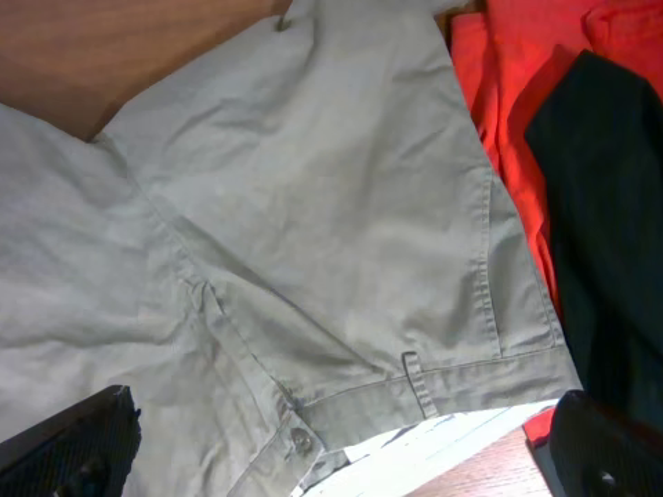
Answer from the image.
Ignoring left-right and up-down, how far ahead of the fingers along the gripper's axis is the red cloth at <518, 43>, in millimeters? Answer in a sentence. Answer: The approach-axis offset between the TCP and the red cloth at <518, 43> is 352 millimeters.
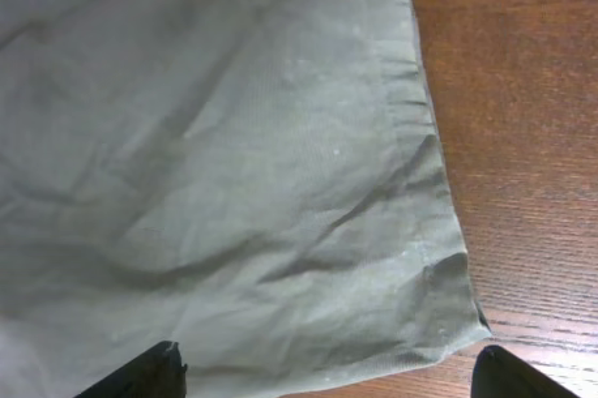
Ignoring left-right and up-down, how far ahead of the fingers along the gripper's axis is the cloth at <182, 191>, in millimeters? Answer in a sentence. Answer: The approach-axis offset between the TCP and the cloth at <182, 191> is 149 millimeters.
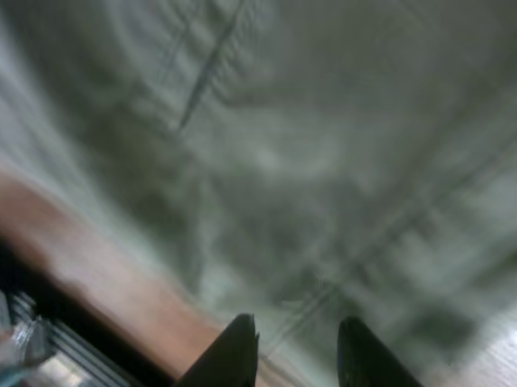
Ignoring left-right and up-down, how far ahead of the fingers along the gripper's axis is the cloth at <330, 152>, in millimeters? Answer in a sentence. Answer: The approach-axis offset between the TCP and the cloth at <330, 152> is 70 millimeters.
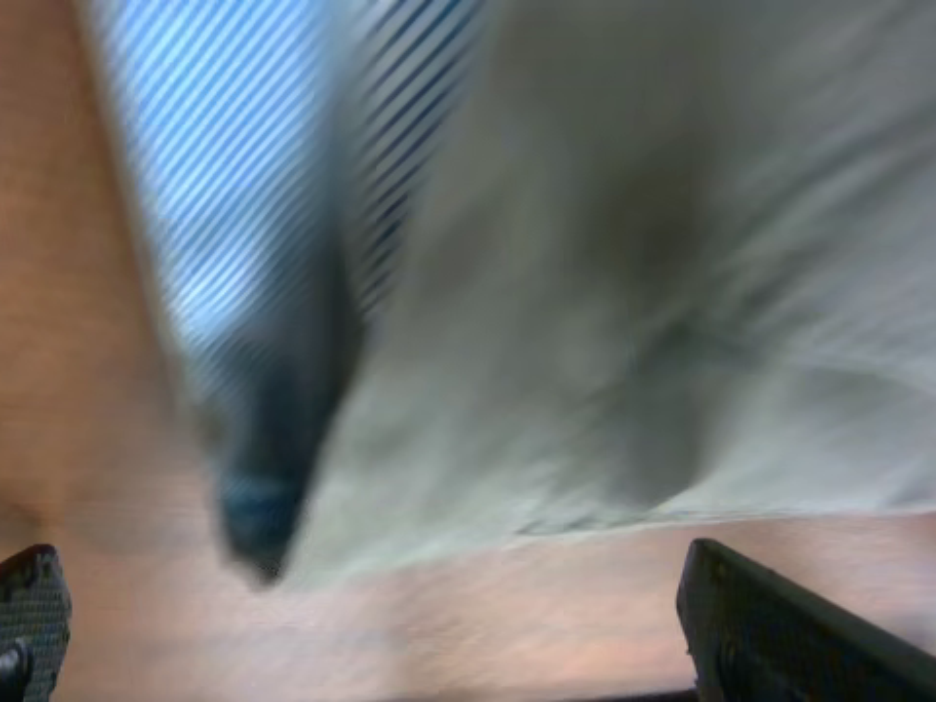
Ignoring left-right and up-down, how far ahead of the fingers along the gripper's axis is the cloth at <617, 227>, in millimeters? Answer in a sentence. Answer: The approach-axis offset between the TCP and the cloth at <617, 227> is 9 millimeters.
